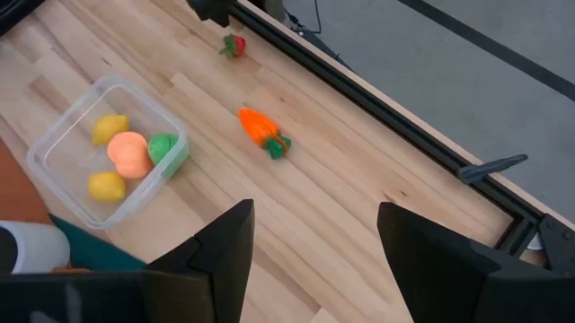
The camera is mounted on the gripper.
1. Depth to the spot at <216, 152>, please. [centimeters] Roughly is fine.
about 44 cm
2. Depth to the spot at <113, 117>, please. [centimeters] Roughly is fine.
about 43 cm
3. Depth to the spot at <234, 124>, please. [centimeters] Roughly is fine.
about 45 cm
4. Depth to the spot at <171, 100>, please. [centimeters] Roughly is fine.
about 47 cm
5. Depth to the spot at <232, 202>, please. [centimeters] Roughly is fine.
about 41 cm
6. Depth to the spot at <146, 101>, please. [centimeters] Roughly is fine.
about 40 cm
